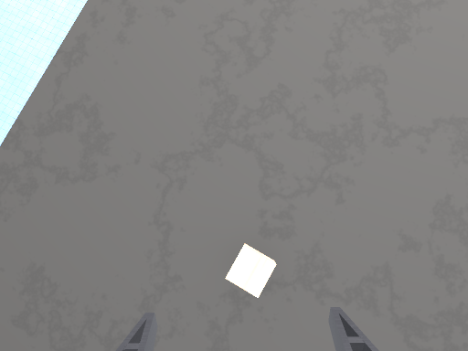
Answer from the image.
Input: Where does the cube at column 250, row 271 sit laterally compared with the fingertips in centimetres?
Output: right: 0.7
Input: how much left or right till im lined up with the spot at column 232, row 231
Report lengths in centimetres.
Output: left: 0.4
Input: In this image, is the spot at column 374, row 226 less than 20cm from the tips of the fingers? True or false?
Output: true
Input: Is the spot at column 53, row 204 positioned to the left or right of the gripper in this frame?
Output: left
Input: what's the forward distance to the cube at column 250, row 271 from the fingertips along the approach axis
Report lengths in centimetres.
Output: 5.3
